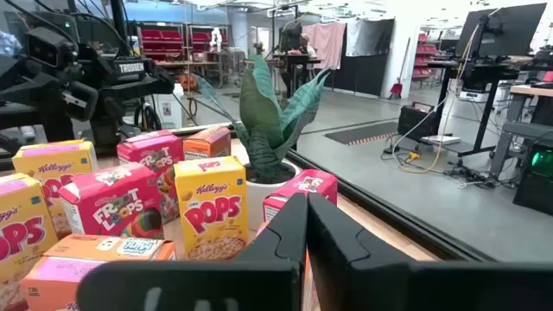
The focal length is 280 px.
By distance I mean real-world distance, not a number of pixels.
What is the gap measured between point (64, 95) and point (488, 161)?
3.435 meters

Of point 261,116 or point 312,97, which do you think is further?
point 312,97

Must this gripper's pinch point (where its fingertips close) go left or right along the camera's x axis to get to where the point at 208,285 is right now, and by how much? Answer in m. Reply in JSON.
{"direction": "left", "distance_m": 0.019}

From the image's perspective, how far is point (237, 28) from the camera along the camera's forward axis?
458.7cm

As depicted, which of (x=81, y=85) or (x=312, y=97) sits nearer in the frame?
(x=312, y=97)

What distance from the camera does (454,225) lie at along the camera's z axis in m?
1.847

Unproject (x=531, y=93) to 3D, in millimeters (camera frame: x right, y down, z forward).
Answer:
(1709, -435, 1882)

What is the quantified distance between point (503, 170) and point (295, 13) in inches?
135.37

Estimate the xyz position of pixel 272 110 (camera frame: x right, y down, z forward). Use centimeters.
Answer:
(-1.0, -6.0, 35.5)

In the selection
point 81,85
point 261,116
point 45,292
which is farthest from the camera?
point 81,85

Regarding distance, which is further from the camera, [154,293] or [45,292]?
[45,292]

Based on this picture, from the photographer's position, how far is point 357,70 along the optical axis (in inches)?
193.79

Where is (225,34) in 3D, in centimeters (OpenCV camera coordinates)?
(-91.3, -203.6, 462.4)

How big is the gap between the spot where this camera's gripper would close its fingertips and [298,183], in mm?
155

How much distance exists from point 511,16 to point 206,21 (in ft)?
13.052

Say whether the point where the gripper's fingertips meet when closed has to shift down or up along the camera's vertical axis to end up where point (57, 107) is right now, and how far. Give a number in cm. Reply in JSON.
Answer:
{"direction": "up", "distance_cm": 10.5}

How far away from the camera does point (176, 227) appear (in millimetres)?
364

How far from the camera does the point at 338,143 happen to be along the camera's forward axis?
3.184 meters

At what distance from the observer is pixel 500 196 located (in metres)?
2.225

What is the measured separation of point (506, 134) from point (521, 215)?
29.74 inches

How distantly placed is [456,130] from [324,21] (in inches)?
100.49

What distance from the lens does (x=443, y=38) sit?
432.9cm

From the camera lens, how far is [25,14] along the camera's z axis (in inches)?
17.51

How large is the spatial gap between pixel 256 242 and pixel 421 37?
5.355 m

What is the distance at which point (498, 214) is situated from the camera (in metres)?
1.988

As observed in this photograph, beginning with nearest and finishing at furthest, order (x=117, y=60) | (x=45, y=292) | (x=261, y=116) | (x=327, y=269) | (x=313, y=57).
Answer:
(x=327, y=269) < (x=45, y=292) < (x=261, y=116) < (x=117, y=60) < (x=313, y=57)

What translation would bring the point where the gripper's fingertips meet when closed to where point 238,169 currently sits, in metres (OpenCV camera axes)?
(-0.056, -0.006, 0.195)
